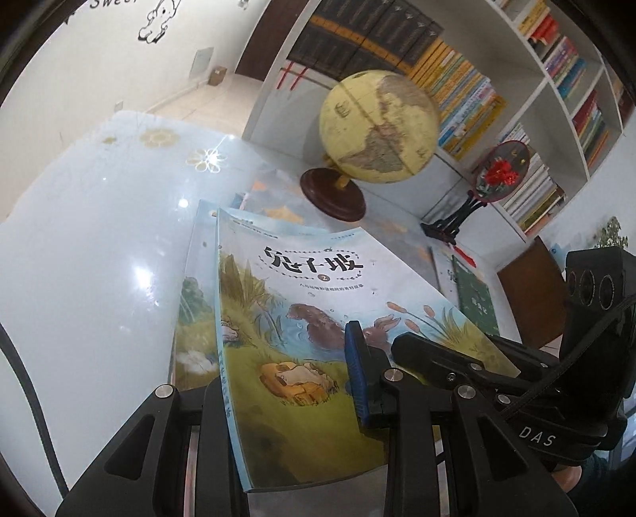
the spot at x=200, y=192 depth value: 30.6 cm
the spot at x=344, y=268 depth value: 19.7 cm
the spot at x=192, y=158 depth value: 34.0 cm
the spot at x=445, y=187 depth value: 53.3 cm
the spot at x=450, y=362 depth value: 10.4 cm
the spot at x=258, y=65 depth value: 296.6 cm
